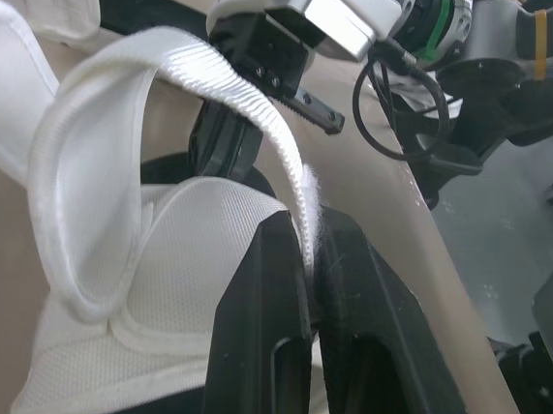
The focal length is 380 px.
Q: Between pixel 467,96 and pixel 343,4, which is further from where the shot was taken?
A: Pixel 467,96
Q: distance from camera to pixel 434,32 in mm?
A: 276 millimeters
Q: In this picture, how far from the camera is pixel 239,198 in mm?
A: 173 millimeters
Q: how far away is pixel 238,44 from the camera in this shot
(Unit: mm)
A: 190 millimeters
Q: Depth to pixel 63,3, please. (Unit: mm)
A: 255 millimeters
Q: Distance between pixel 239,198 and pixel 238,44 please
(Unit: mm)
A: 80 millimeters
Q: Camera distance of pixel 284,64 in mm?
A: 194 millimeters
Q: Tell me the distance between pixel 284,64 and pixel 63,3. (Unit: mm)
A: 175 millimeters
